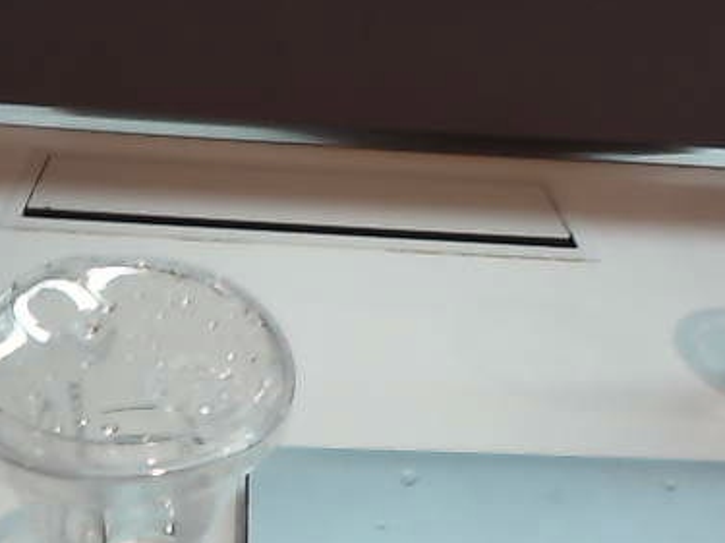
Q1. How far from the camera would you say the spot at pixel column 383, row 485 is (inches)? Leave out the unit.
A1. 14.9

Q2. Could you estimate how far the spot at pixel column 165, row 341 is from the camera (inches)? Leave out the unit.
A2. 9.3

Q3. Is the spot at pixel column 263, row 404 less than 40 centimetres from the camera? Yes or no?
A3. yes

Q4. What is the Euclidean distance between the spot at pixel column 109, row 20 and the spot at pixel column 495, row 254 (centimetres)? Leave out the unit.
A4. 32.3

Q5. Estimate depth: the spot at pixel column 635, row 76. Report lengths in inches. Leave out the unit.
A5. 27.6

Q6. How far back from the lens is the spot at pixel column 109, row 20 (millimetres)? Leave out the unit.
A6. 634

